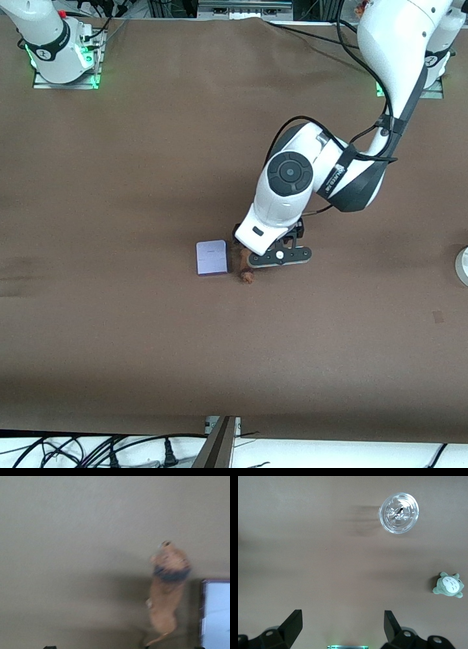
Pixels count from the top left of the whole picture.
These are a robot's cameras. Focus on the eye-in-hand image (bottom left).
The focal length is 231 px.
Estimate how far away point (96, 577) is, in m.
0.266
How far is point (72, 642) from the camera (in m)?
0.272
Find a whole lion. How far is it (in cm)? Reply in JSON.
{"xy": [167, 592], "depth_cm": 21.4}
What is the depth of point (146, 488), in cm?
25.8
